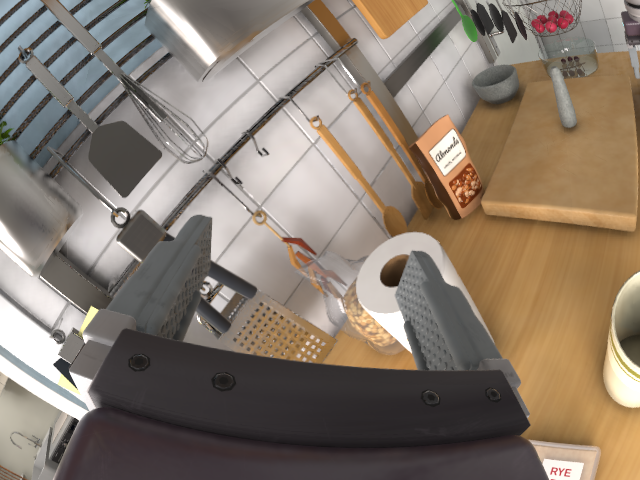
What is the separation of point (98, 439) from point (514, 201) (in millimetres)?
608

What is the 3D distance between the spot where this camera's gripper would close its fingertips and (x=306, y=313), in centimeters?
47.2

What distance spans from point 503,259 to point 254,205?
1.421ft

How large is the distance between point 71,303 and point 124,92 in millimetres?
310

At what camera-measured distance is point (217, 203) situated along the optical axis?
0.48 meters

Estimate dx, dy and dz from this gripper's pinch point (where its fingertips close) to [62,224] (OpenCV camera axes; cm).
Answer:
(-25.6, -2.5, 10.0)

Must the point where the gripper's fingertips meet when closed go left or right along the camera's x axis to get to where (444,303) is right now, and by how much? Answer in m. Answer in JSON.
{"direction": "right", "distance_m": 0.052}

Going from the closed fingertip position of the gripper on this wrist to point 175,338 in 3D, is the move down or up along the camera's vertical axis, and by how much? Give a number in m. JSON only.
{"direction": "down", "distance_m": 0.025}

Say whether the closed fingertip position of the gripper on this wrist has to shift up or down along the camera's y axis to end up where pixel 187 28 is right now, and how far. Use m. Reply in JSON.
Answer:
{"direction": "up", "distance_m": 0.250}

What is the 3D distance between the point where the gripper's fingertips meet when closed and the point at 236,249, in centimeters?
38.2

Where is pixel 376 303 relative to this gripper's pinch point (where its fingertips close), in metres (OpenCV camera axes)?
(0.059, 0.052, 0.148)

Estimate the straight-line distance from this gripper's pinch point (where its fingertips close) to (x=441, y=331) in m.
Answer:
0.07

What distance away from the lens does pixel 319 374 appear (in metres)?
0.06

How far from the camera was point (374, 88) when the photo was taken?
60.0 centimetres

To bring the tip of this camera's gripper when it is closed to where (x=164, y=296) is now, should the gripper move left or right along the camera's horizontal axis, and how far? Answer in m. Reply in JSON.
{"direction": "left", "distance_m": 0.042}

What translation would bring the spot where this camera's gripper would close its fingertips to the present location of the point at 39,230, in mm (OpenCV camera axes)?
(-273, -19, 80)

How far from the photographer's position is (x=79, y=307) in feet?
1.17

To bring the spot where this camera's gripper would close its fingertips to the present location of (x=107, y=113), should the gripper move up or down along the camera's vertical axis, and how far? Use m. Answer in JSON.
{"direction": "up", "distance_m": 0.175}

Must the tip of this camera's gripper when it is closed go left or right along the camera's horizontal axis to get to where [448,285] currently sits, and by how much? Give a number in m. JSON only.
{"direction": "right", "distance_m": 0.058}

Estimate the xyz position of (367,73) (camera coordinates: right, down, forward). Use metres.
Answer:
(0.096, -0.336, 0.586)
